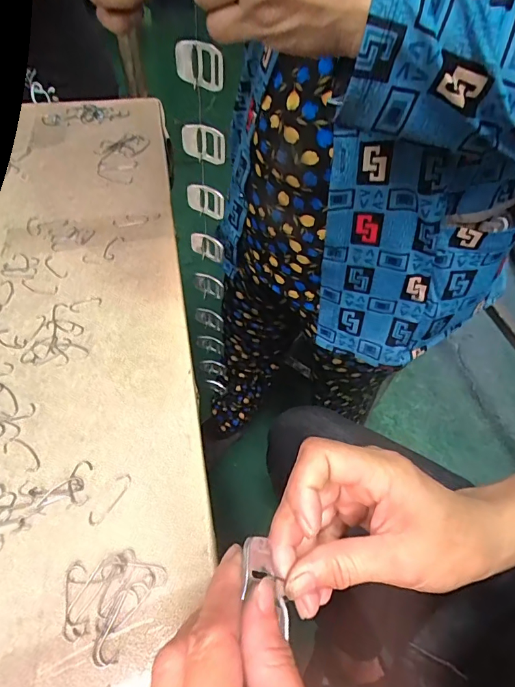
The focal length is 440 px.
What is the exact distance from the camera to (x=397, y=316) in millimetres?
492

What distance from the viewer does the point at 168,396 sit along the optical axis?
0.373m

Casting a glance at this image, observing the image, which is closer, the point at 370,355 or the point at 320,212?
the point at 320,212

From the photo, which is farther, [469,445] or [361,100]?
[469,445]

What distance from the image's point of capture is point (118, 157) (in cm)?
57.7

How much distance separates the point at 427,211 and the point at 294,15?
21.4cm

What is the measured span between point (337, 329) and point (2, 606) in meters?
0.411

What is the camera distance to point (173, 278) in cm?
45.6

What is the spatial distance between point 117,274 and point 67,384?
133 millimetres

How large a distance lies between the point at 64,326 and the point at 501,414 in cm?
132.4

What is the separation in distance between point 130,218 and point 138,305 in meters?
0.136

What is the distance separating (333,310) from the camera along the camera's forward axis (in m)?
0.521

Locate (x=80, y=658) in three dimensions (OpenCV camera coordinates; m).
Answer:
(-0.108, 0.192, 0.267)

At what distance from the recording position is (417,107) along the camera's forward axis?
27.1cm

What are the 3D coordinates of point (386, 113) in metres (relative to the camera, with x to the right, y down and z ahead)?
(0.080, -0.143, 0.272)

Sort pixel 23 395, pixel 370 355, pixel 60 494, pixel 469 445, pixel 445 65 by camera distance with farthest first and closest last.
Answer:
pixel 469 445 > pixel 370 355 > pixel 23 395 > pixel 60 494 > pixel 445 65

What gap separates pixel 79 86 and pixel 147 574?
864 mm

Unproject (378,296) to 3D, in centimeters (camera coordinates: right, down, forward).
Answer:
(13.4, -5.2, 48.4)

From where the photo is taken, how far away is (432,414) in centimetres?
131.8

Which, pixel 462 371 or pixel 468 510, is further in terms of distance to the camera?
pixel 462 371

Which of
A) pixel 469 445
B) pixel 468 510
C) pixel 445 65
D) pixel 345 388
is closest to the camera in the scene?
pixel 468 510

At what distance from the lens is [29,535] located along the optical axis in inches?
12.10

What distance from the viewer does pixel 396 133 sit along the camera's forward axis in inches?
11.20
